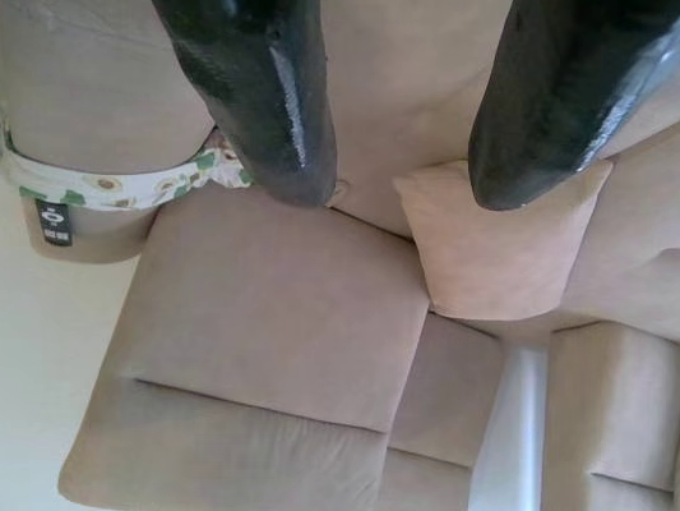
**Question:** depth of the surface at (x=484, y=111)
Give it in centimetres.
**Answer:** The camera is separated from the surface at (x=484, y=111) by 9.3cm.

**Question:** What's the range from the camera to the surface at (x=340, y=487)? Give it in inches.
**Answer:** The distance from the camera to the surface at (x=340, y=487) is 40.4in.

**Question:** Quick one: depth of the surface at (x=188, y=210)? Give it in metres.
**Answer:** Along the camera's viewing axis, the surface at (x=188, y=210) is 0.911m out.

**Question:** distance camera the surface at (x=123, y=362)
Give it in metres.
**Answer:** The surface at (x=123, y=362) sits 0.904m from the camera.

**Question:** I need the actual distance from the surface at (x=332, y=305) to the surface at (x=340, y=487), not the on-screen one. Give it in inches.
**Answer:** The Euclidean distance from the surface at (x=332, y=305) to the surface at (x=340, y=487) measures 14.2in.

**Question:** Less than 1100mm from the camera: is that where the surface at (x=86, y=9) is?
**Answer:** Yes.

